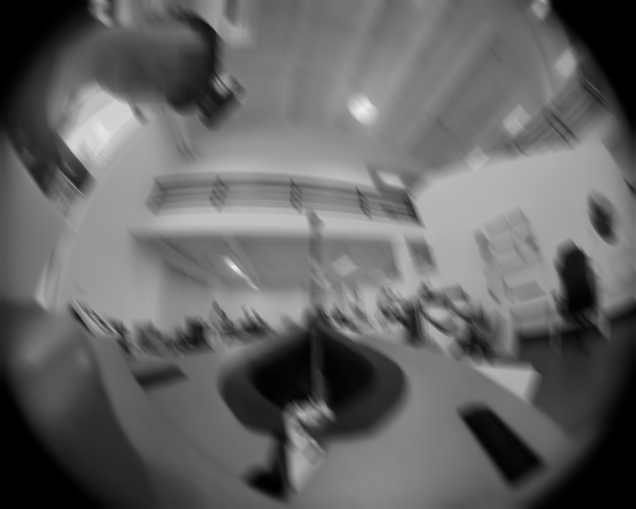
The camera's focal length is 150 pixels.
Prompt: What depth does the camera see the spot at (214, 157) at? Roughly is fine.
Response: Depth: 2.7m.

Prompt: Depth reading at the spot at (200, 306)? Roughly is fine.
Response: Around 4.5m.

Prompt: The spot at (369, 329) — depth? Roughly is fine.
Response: It's about 4.2m away.

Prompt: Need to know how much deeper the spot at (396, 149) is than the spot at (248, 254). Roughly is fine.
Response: The spot at (396, 149) is farther by 0.7m.

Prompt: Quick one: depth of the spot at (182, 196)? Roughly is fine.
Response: The depth is 2.3m.

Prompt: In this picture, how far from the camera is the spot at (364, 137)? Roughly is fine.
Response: It's 4.0m away.

